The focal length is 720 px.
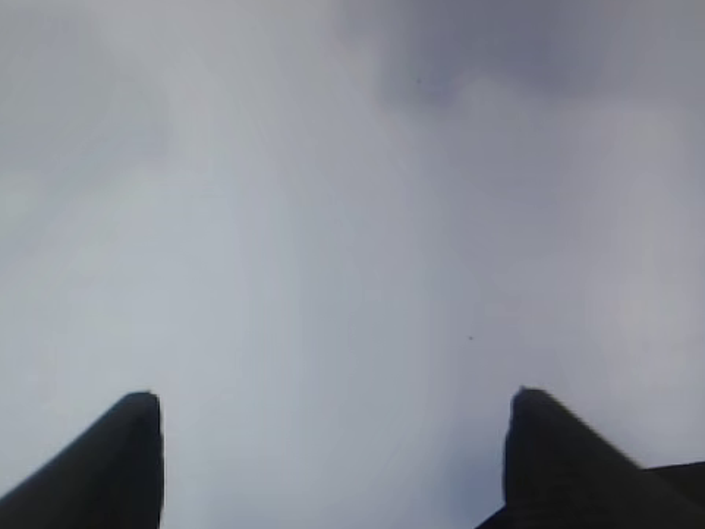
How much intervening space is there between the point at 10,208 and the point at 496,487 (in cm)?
21.8

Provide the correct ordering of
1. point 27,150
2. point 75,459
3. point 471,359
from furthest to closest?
1. point 471,359
2. point 27,150
3. point 75,459

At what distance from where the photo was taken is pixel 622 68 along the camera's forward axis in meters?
0.268

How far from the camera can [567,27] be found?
0.864 feet

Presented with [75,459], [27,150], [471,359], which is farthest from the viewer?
[471,359]

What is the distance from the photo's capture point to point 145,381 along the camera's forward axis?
10.95 inches

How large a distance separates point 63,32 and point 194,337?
12.0 cm

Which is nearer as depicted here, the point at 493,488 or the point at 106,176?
the point at 106,176

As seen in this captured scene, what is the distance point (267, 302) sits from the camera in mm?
276

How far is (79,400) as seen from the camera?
10.93 inches

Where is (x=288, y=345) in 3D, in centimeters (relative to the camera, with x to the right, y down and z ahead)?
(-2.5, 3.1, 28.0)

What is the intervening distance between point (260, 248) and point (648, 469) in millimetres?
182

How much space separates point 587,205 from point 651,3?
0.246 feet

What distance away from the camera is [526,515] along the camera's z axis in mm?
110

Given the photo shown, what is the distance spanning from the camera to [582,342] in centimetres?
29.0

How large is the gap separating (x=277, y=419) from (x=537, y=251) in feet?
0.396

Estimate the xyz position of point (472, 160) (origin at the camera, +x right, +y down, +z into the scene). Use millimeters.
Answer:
(45, -39, 271)

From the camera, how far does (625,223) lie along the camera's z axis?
0.922 feet

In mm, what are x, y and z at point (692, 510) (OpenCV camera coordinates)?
(38, 28, 84)

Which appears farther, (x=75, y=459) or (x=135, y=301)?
(x=135, y=301)

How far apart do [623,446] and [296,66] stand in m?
0.199

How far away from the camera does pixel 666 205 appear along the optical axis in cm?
28.1

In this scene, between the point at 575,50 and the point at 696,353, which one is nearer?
the point at 575,50
